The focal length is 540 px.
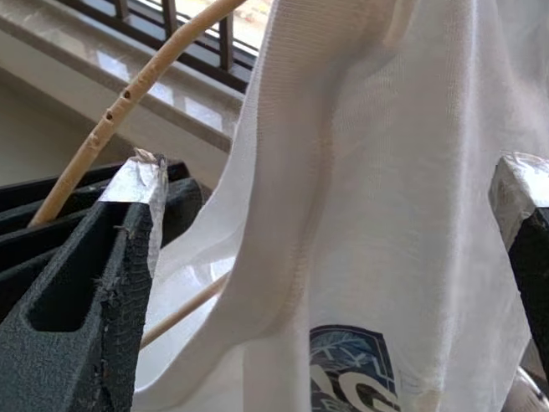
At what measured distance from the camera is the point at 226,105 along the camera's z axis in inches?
40.66

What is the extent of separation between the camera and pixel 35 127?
4.443 ft

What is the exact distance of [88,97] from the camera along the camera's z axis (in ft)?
4.008

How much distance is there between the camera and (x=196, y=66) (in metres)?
1.031

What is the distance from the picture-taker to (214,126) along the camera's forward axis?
1.001 metres

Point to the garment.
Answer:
(418, 135)

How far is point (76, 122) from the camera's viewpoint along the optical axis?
1342mm

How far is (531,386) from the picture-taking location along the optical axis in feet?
2.107
